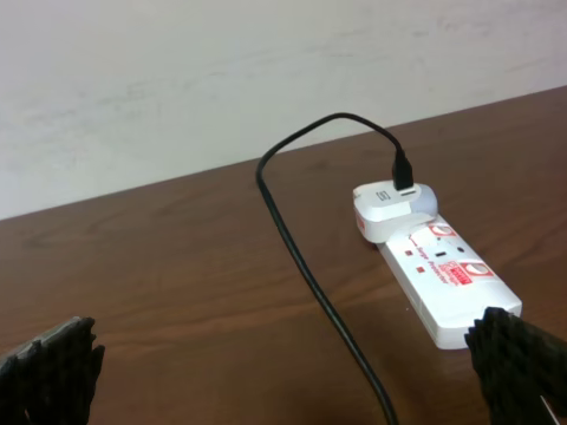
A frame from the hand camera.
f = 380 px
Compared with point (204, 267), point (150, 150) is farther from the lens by 0.190 m.
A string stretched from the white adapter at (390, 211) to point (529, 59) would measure 0.463 m.
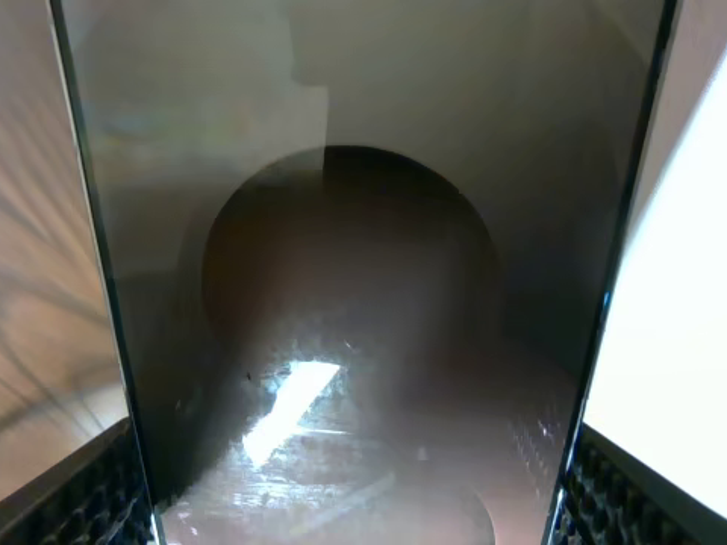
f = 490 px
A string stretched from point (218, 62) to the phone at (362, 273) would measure 0.037 m.
